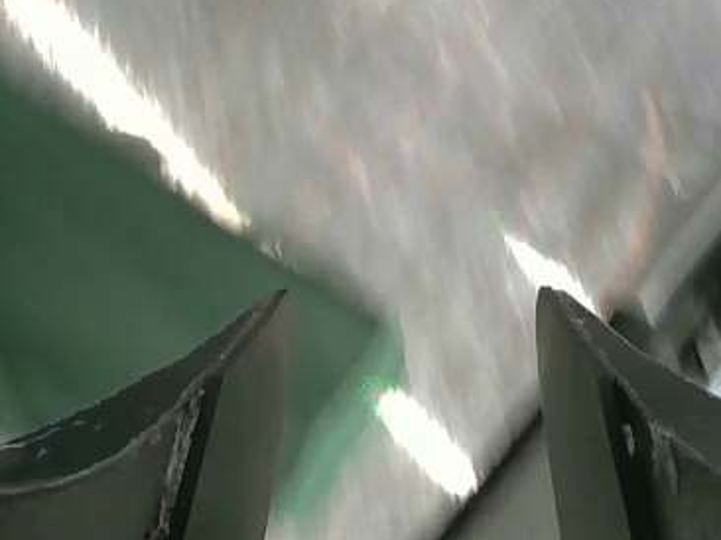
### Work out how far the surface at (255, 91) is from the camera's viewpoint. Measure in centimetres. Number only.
21.6

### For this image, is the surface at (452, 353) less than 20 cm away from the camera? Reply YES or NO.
NO

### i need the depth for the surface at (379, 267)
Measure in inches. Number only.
10.1

